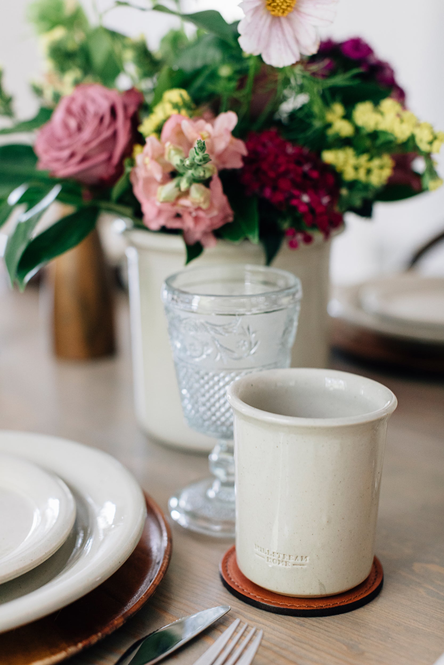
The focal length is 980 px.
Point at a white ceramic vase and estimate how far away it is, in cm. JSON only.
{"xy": [155, 333], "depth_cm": 71.5}
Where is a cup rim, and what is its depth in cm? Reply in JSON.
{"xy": [300, 420], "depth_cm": 48.4}
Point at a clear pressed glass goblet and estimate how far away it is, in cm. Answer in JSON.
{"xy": [220, 356], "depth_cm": 59.4}
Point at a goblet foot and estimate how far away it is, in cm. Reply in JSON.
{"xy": [206, 508], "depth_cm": 62.5}
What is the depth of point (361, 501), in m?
0.51
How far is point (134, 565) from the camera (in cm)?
53.4
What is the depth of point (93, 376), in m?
0.88
